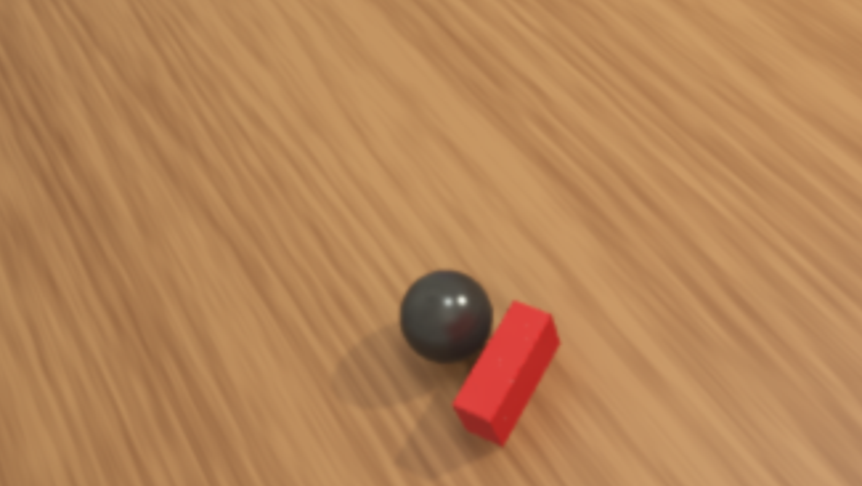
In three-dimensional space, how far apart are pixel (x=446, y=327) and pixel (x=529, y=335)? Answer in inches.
1.4
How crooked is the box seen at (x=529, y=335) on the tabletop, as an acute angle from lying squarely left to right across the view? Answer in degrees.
58
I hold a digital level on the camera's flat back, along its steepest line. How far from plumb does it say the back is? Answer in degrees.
52
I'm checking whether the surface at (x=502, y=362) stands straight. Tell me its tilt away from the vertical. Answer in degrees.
89
